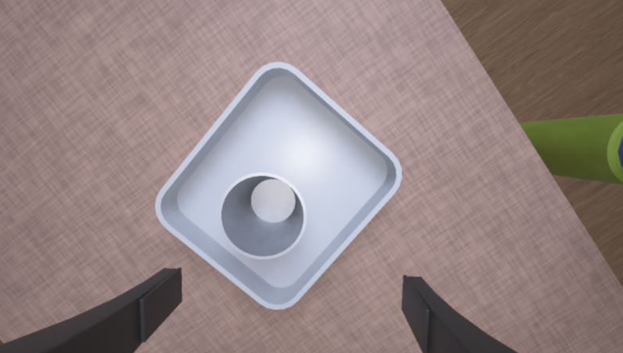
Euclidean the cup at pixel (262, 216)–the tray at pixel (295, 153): 0.089 meters.
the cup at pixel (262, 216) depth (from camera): 0.381 meters.
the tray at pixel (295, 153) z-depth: 0.376 meters.
